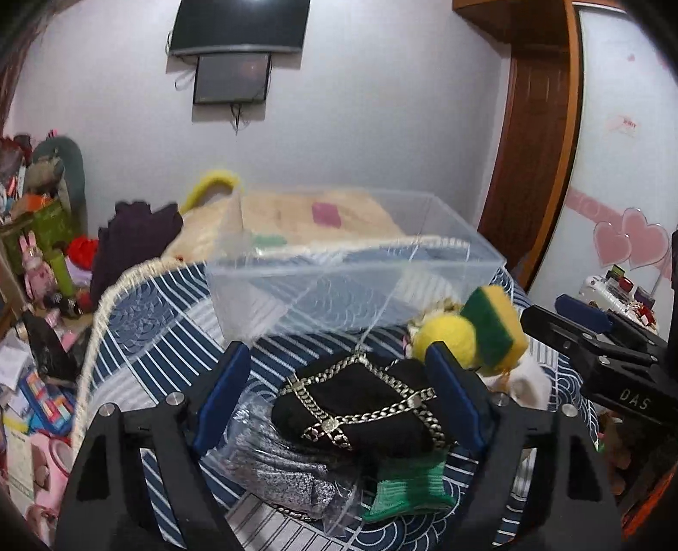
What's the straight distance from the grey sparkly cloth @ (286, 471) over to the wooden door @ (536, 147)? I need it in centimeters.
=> about 225.4 centimeters
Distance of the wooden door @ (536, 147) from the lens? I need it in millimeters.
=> about 1407 millimeters
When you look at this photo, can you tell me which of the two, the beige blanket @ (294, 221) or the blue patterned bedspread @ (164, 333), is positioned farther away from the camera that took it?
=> the beige blanket
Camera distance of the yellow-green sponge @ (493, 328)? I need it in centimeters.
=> about 17.2 centimeters
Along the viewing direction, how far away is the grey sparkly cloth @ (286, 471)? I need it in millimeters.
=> about 113 millimeters
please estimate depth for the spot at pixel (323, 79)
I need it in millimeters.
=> about 1206 millimeters
